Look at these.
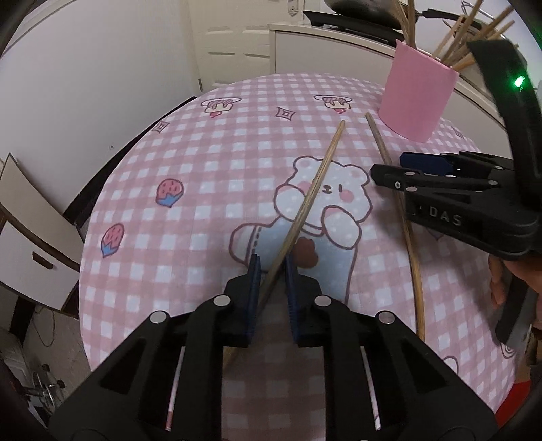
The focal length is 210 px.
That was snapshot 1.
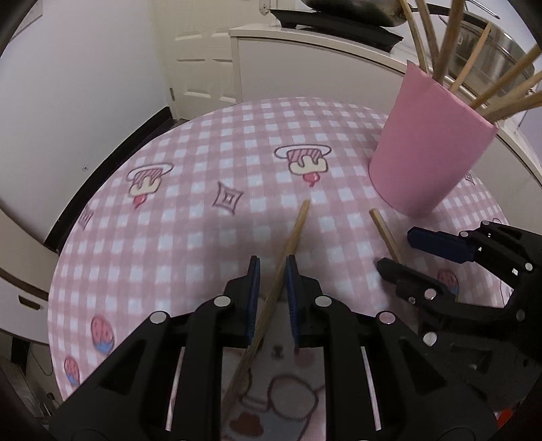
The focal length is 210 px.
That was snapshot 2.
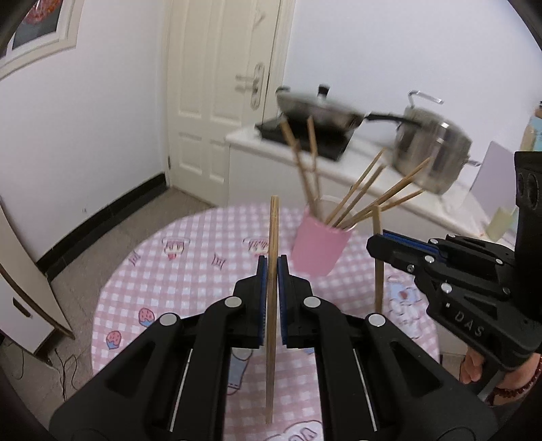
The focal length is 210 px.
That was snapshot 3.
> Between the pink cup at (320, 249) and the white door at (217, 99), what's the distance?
The distance is about 114.0 cm.
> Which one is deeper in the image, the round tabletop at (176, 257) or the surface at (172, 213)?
I think the surface at (172, 213).
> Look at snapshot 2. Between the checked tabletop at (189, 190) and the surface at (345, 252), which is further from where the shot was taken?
I think the checked tabletop at (189, 190).
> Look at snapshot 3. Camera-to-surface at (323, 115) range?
It's roughly 56.2 cm from the lens.
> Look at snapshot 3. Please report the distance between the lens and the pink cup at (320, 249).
Its depth is about 29.6 cm.
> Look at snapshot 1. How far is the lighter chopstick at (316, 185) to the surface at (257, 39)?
Roughly 115.7 cm in a straight line.
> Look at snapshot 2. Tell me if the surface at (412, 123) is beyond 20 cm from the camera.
No
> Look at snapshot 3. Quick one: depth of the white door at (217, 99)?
Around 109.1 cm.
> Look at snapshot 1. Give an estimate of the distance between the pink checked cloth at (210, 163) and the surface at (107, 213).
11.0 cm or so.
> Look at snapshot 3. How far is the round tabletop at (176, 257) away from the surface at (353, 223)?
Close to 28.9 cm.
